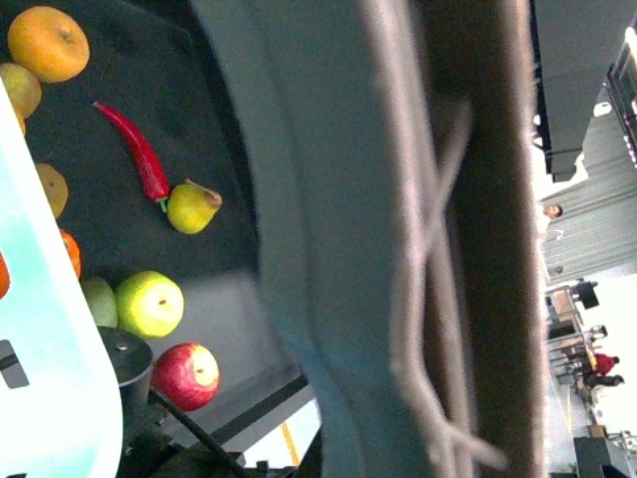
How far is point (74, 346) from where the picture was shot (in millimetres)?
215

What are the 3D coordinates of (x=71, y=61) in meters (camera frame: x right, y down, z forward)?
(-0.279, -0.201, 0.613)

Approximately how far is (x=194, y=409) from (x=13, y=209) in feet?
1.581

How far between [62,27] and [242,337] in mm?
471

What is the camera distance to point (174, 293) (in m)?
0.626

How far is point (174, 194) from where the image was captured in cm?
74.5

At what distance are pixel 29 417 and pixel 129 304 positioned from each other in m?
0.384

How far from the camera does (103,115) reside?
2.343 feet

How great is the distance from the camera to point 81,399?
21.9cm

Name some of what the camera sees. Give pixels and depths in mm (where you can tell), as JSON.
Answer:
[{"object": "green apple", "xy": [152, 304], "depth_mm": 600}, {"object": "red chilli", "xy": [135, 149], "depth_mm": 726}, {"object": "handle", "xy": [424, 262]}]

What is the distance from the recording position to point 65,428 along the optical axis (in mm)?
217

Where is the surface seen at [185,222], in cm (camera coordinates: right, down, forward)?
(-18.5, -2.3, 74.6)

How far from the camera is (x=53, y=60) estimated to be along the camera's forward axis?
23.51 inches

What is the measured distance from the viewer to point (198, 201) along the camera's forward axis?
2.422 feet

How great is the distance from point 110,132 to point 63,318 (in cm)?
55.9
